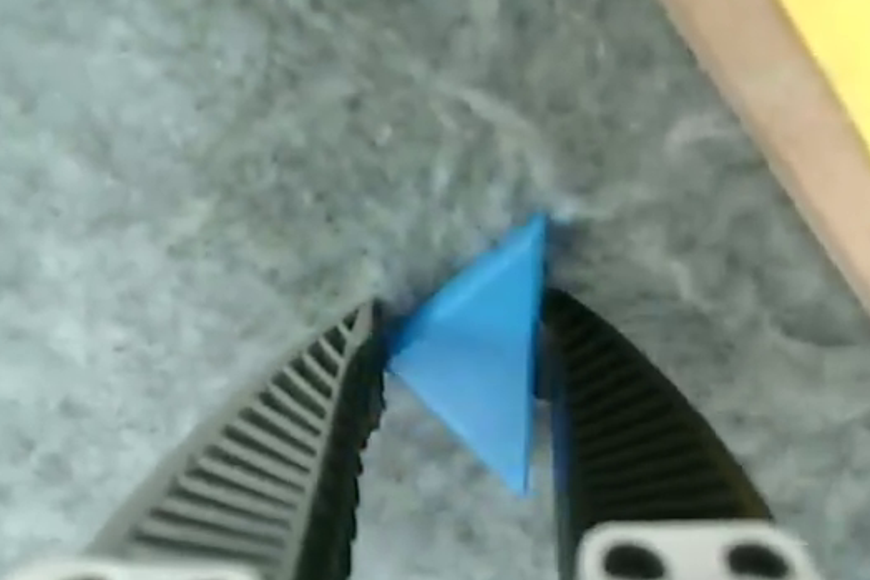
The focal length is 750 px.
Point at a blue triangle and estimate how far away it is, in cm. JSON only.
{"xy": [464, 351], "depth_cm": 11.5}
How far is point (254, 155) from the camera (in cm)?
10.9
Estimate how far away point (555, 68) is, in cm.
10.5
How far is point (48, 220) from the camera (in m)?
0.112
